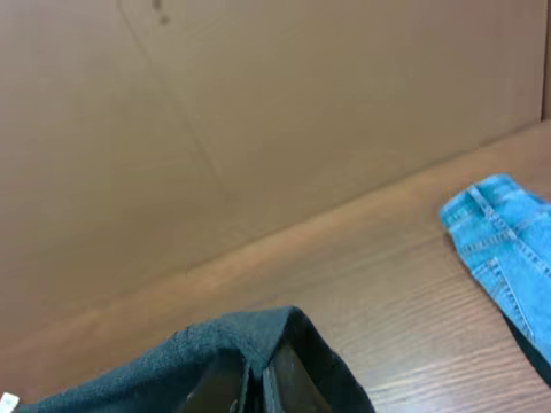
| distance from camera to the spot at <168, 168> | 702mm. |
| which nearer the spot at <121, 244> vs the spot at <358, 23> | The spot at <358, 23>. |
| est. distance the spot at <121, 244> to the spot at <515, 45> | 864mm. |
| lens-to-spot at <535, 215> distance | 571mm. |
